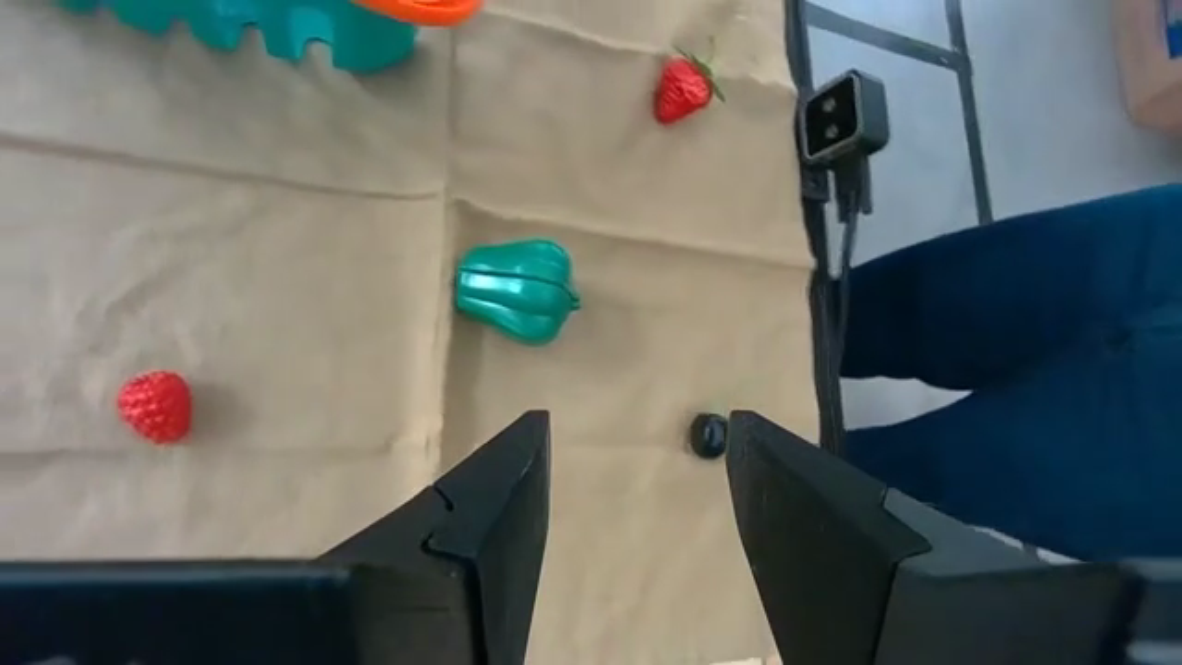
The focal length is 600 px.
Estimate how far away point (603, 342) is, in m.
0.315
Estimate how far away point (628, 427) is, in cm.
31.3
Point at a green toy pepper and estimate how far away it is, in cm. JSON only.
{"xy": [514, 289], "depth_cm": 27.2}
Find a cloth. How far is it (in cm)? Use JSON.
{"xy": [252, 196], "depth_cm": 26.1}
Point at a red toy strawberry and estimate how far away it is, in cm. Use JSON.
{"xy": [154, 396], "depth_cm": 21.9}
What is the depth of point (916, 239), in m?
1.744
